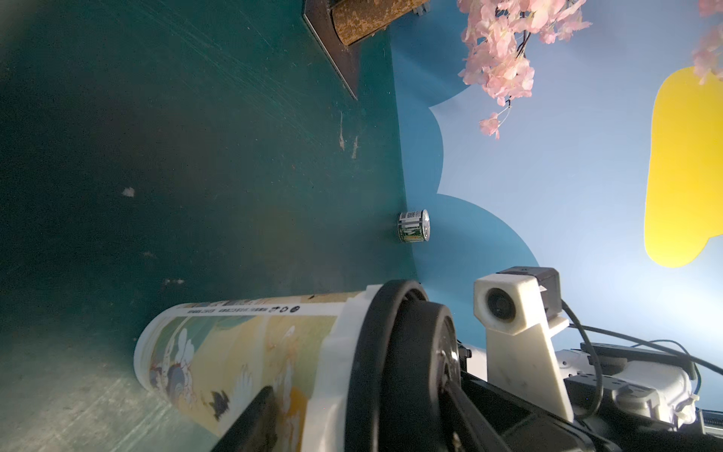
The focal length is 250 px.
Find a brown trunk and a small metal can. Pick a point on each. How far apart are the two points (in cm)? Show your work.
Brown trunk: at (360, 17), depth ~ 34.8 cm
Small metal can: at (412, 223), depth ~ 54.9 cm
Offset in the image plane ~ 28.2 cm
Depth offset = 54.9 - 34.8 = 20.1 cm
Straight-line distance = sqrt(offset in the image plane**2 + depth offset**2) = sqrt(28.2**2 + 20.1**2) = 34.6 cm
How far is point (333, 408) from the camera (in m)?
0.07
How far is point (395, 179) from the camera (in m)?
0.55
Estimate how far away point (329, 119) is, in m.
0.34
